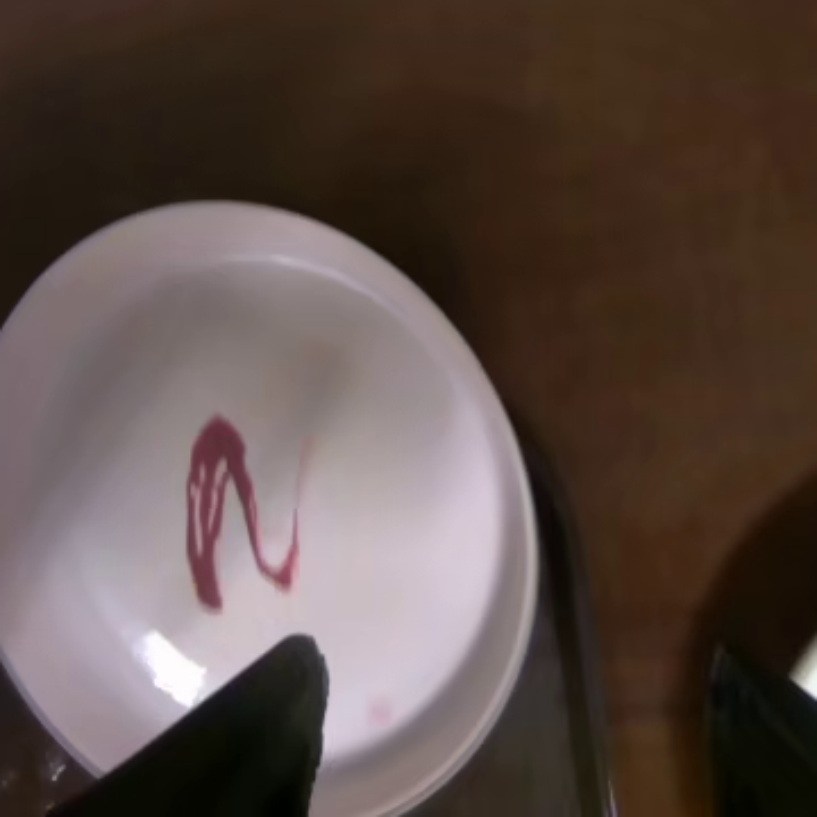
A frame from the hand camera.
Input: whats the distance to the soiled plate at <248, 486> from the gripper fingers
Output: 6.3 inches
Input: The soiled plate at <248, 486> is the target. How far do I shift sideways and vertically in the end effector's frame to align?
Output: left by 3.3 inches, down by 1.9 inches
